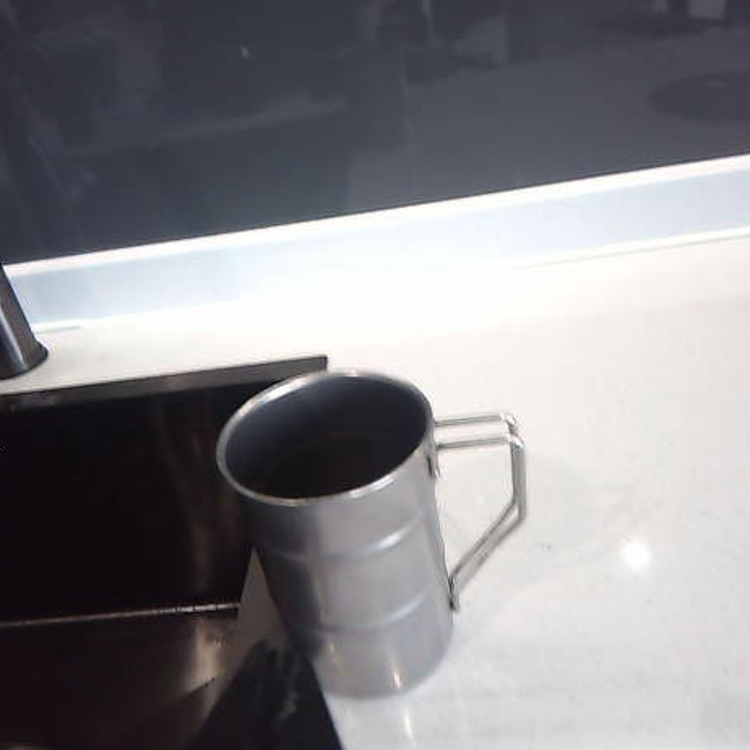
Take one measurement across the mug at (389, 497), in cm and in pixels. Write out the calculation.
True size ~ 11.5 cm
Opposite edges: (337, 372), (449, 642)
Size in the image = sqrt((449 - 337)**2 + (642 - 372)**2) = 292 px
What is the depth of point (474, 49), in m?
0.508
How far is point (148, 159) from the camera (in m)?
0.558
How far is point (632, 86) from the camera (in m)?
0.518
